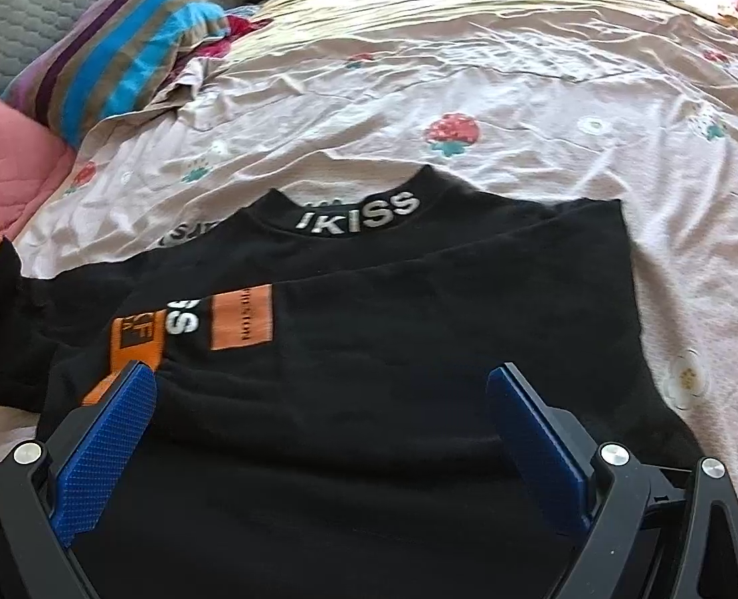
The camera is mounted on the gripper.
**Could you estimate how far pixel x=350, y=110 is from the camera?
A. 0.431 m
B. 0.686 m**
A

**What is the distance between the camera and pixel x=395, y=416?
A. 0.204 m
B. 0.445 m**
A

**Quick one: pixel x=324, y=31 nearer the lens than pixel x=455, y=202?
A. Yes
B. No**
B

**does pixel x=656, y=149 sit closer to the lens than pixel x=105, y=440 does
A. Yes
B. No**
B

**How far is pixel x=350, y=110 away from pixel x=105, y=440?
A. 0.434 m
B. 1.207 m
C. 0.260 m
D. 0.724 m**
A

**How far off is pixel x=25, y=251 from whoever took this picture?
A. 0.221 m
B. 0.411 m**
B

